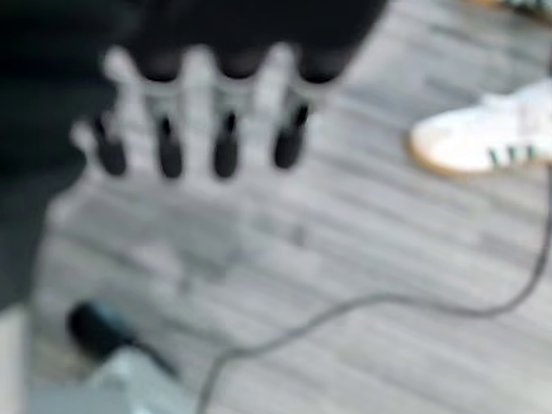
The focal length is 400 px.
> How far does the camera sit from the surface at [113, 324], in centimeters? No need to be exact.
53cm
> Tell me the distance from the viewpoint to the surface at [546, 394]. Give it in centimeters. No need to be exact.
65cm
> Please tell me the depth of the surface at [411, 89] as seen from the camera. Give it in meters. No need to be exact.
0.80m
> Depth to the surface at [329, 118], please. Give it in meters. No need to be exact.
0.75m
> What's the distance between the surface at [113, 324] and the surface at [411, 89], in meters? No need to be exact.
0.66m
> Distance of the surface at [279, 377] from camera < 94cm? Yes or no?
yes
